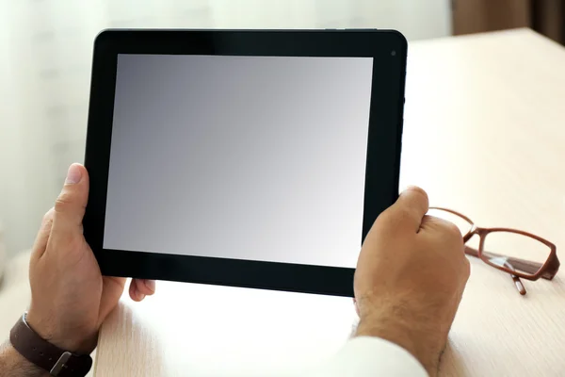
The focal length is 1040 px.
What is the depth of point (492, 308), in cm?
82.5
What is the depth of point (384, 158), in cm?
79.0
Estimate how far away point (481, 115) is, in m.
1.178
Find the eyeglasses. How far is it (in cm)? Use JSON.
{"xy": [507, 249], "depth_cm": 90.4}
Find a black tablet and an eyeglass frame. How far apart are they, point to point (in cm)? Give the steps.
Black tablet: pixel (242, 152), depth ≈ 81.4 cm
Eyeglass frame: pixel (515, 274), depth ≈ 85.2 cm
Offset across the image ≈ 24.3 cm
Depth offset = 85.2 - 81.4 = 3.8 cm
Distance = √(offset across the image² + depth offset²) = √(24.3² + 3.8²) = 24.6 cm
